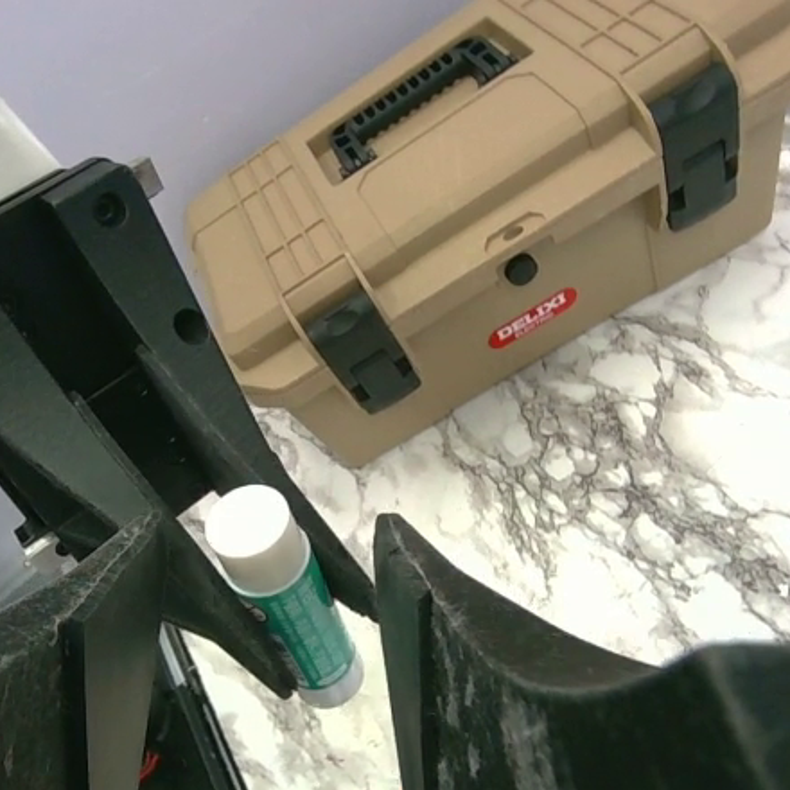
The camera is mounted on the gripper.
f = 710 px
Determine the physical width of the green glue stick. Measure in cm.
1.6
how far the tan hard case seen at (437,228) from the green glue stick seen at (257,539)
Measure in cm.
39.4
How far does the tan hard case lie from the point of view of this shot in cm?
48.1
